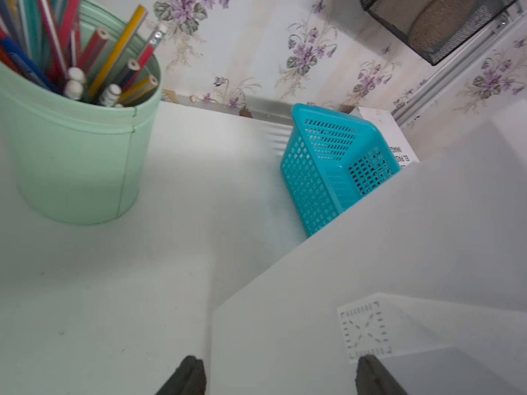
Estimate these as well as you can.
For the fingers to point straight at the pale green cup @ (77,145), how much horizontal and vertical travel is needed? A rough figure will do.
Left by 6 inches, up by 2 inches.

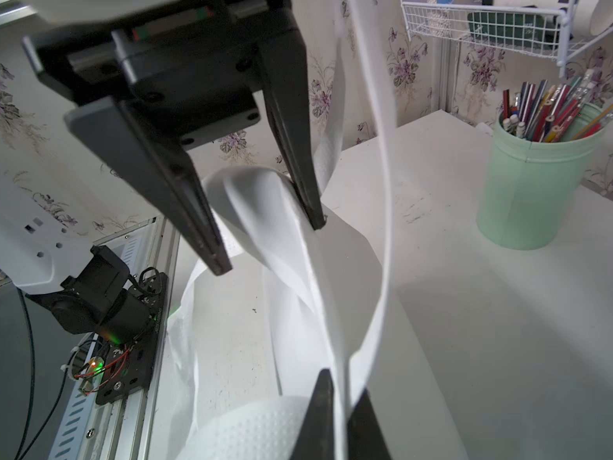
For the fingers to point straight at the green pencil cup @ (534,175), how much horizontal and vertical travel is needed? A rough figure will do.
Right by 9 inches, up by 0 inches.

